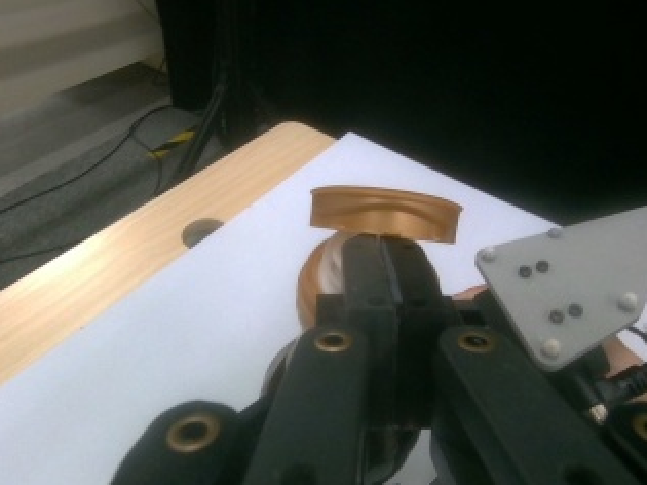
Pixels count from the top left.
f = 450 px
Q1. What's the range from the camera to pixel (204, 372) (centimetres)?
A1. Looks like 34.8 centimetres.

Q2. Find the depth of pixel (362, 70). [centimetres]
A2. I'd say 106.8 centimetres.

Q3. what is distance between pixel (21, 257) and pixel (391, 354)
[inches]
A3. 58.5 inches or so.

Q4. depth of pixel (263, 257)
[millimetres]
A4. 438 millimetres, roughly.

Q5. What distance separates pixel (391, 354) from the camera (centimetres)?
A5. It's 7.8 centimetres away.

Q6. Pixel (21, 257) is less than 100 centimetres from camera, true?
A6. No

